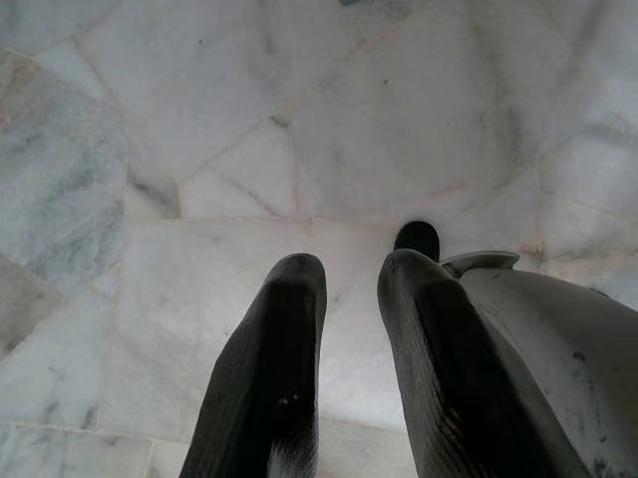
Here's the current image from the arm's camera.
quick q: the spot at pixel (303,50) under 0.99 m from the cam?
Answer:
Yep.
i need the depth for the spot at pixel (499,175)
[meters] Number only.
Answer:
0.658
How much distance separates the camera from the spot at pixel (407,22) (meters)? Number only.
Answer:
0.674
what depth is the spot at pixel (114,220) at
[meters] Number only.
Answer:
0.734
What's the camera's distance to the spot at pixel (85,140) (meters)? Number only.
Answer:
0.741
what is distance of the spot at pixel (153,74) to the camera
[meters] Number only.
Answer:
0.727
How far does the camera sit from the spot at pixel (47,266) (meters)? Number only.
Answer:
0.749
